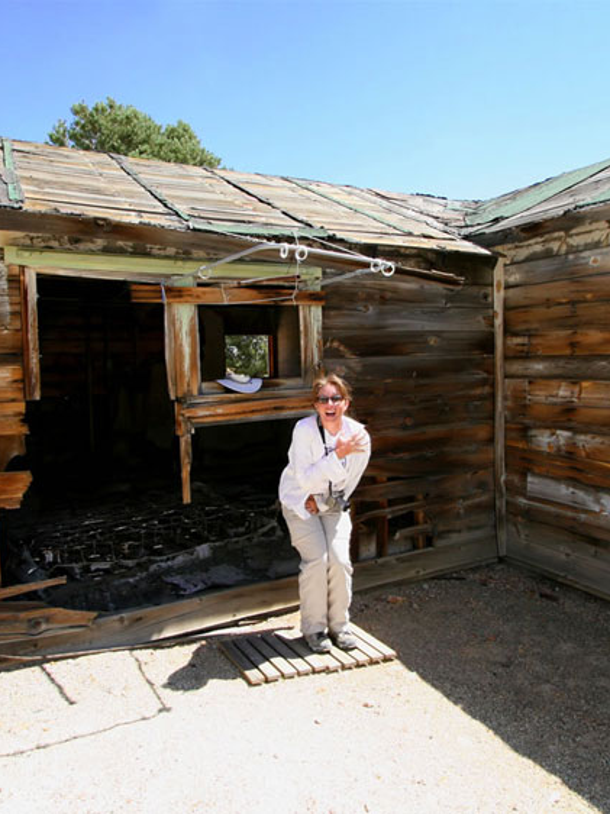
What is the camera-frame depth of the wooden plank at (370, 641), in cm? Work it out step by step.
Edge pixels: (349, 627), (396, 659)
Real size parallel to the image plane: about 42.1 cm
Size in the image = sqrt((396 - 349)^2 + (659 - 627)^2) = 57 px
Focal length: about 650 px
Depth = focal length * real size / size in the image = 650 * 42.1 / 57 = 480.1 cm
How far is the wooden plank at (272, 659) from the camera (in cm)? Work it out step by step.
Edge pixels: (251, 636), (291, 677)
Real size parallel to the image plane: about 40.4 cm
Size in the image = sqrt((291 - 251)^2 + (677 - 636)^2) = 57 px
Depth = focal length * real size / size in the image = 650 * 40.4 / 57 = 460.7 cm
